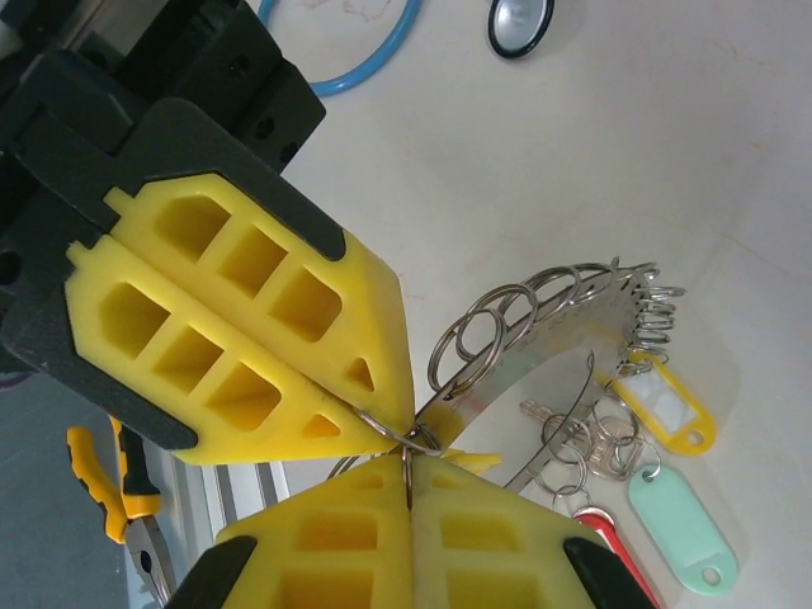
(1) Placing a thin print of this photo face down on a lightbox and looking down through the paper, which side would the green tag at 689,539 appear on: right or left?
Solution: left
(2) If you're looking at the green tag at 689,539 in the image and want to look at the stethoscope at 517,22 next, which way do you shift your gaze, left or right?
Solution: left
